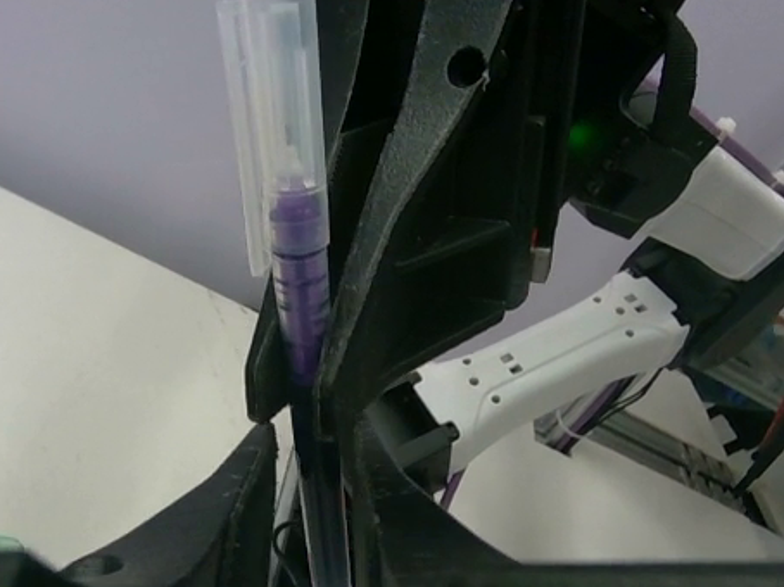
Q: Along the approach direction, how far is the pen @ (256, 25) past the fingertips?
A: Approximately 0.030 m.
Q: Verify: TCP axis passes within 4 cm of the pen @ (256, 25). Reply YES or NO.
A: NO.
